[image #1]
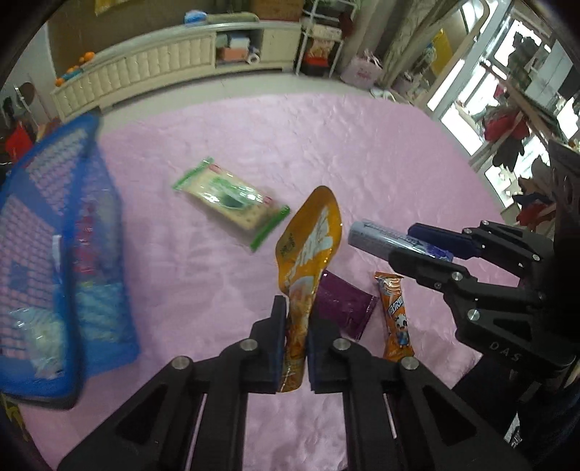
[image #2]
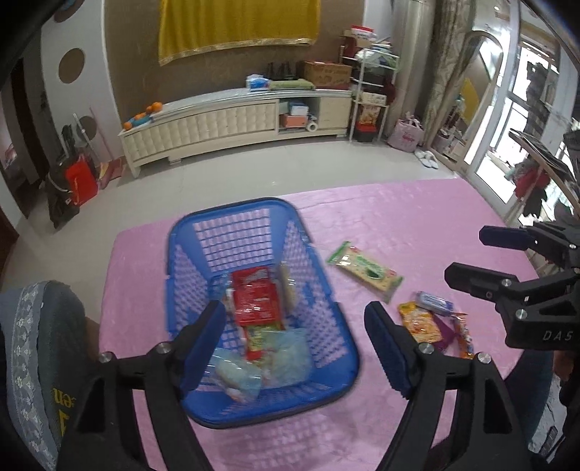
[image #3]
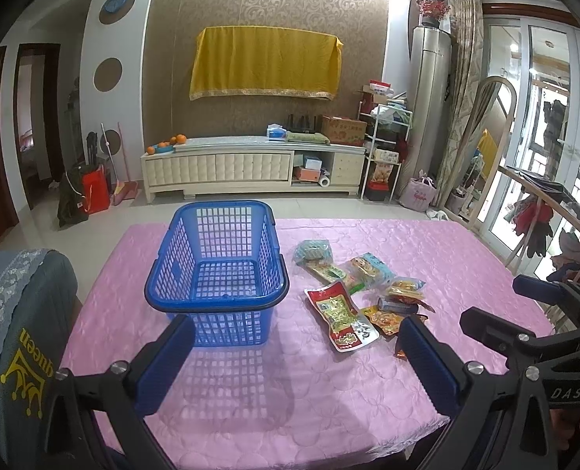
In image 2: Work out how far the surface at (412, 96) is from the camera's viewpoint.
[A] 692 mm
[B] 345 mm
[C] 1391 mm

C

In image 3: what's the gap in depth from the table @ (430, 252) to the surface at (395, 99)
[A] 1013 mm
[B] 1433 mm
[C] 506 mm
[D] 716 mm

A

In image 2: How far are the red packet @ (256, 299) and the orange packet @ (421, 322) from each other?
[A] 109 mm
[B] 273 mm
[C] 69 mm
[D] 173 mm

B

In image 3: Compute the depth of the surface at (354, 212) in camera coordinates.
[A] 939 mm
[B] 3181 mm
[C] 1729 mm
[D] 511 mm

C

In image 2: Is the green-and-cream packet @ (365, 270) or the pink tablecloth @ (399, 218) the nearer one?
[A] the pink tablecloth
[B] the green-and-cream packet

B

